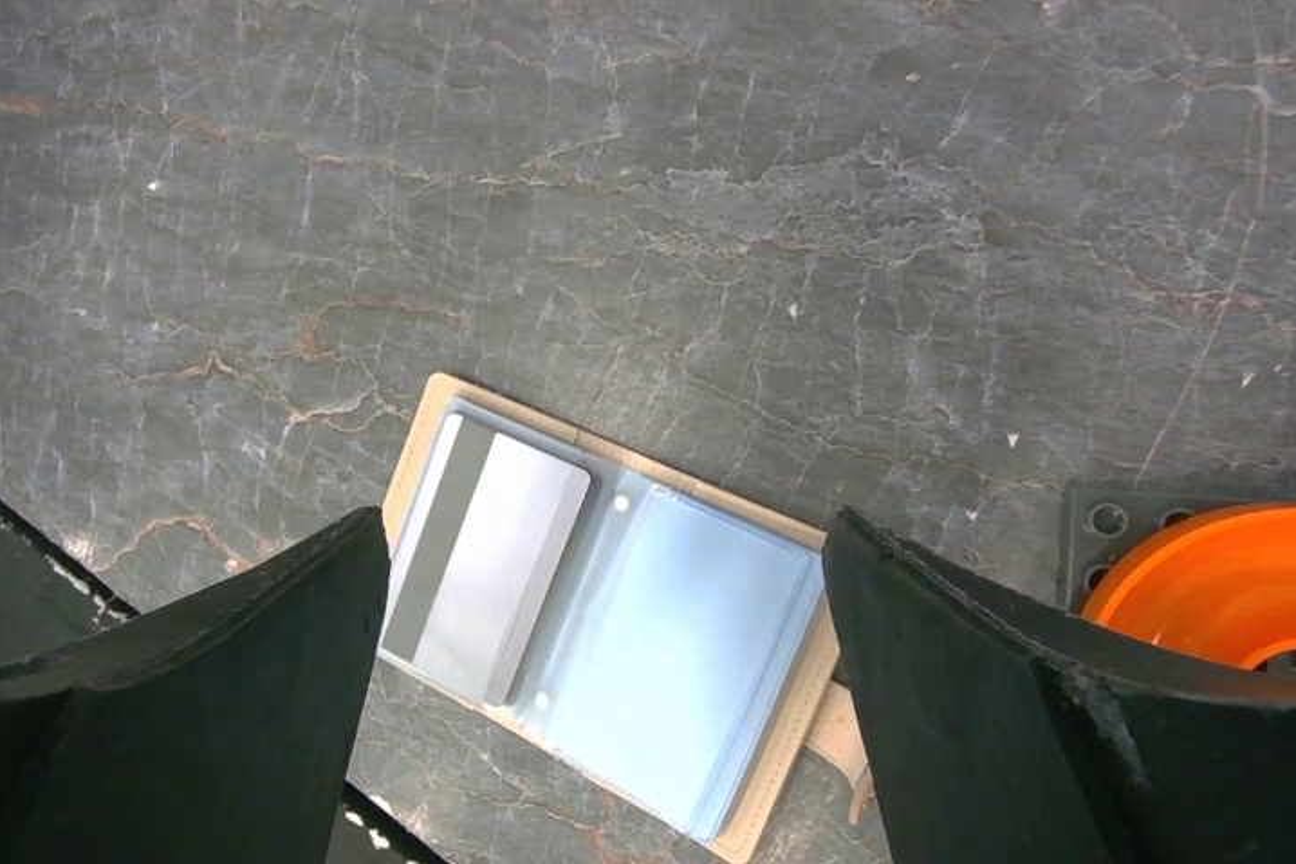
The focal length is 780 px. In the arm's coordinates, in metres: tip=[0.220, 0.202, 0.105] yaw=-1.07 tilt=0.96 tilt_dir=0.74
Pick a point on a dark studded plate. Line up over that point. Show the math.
Dark studded plate: pixel (1116, 522)
Spot straight below the gripper: (709, 497)
Gap right in the picture ≈ 0.109 m
Gap up in the picture ≈ -0.005 m
Picture right, in the arm's axes = (cos(yaw), sin(yaw)) = (cos(-1.07), sin(-1.07)) = (0.480, -0.877)
Picture up, in the arm's axes = (-sin(yaw), cos(yaw)) = (0.877, 0.480)
Move = gap right * picture right + gap up * picture up = 0.109 * (0.480, -0.877) + (-0.005) * (0.877, 0.480) = (0.048, -0.098) m
New position = tip + move = (0.220, 0.202) + (0.048, -0.098) = (0.268, 0.104) m
Length of the move = sqrt(0.048^2 + (-0.098)^2) = 0.109 m
Lined up already (within 0.02 m)? 0.109 >= 0.02, so no
